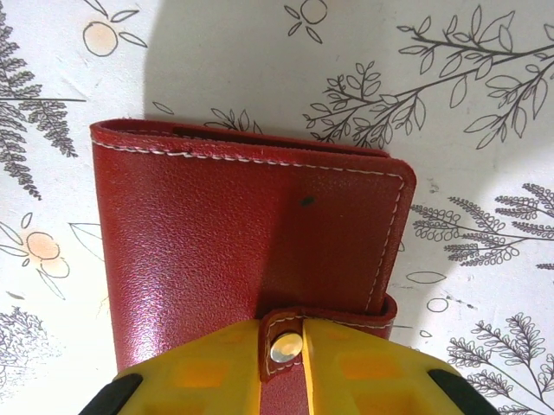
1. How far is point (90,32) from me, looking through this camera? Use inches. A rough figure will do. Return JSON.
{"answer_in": 3}
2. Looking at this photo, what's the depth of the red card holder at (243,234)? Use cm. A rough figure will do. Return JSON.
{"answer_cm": 8}
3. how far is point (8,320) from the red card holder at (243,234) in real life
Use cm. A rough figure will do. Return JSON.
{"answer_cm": 10}
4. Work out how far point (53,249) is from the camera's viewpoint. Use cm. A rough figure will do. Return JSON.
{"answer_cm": 11}
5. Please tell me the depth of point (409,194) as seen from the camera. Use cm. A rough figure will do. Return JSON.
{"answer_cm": 8}
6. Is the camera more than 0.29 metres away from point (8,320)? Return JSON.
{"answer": false}
